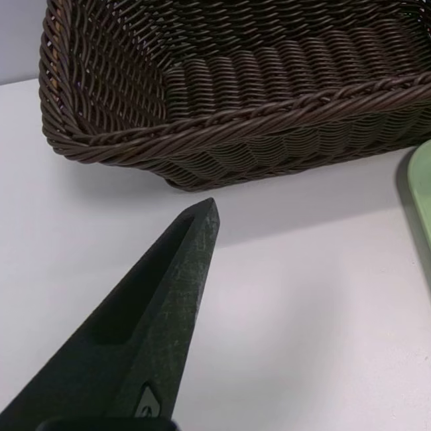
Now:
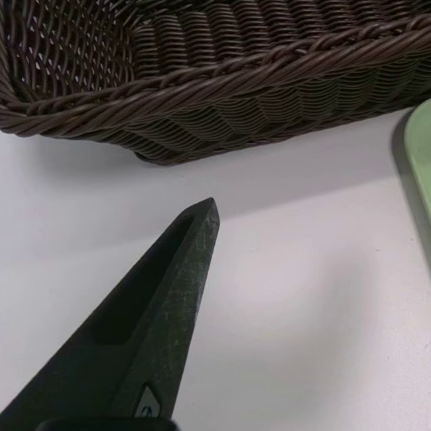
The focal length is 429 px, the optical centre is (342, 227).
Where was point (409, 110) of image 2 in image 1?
[412, 149]
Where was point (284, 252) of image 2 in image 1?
[299, 272]
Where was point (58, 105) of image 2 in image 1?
[117, 138]
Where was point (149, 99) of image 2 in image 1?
[196, 135]
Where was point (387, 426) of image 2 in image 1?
[391, 429]
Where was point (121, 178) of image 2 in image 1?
[150, 202]
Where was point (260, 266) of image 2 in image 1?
[277, 284]
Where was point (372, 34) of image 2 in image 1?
[386, 86]
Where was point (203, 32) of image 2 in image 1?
[229, 75]
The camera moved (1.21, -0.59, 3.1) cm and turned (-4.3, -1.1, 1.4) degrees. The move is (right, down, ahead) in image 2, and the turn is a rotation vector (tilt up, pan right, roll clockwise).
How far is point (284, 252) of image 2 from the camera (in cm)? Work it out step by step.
Match in image 1: (299, 272)
Lens distortion: small
Corrected for the turn = (299, 272) rotated by (4.3, 1.1, -1.4) degrees = (308, 241)
Disparity in x = 308 - 284 = 24 px
Pixels from centre = 308 - 342 = -34 px
Depth = (focal length * move right - pixels from centre * move ahead) / disparity = (429 * 1.21 - (-34) * 3.1) / 24 = (519.09 - (-105.4)) / 24 = 624.49 / 24 = 26.0 cm
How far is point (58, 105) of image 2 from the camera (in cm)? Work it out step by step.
Match in image 1: (117, 138)
Lens distortion: small
Corrected for the turn = (117, 138) rotated by (4.3, 1.1, -1.4) degrees = (121, 110)
Disparity in x = 121 - 58 = 63 px
Pixels from centre = 121 - 342 = -221 px
Depth = (focal length * move right - pixels from centre * move ahead) / disparity = (429 * 1.21 - (-221) * 3.1) / 63 = (519.09 - (-685.1)) / 63 = 1204.19 / 63 = 19.1 cm
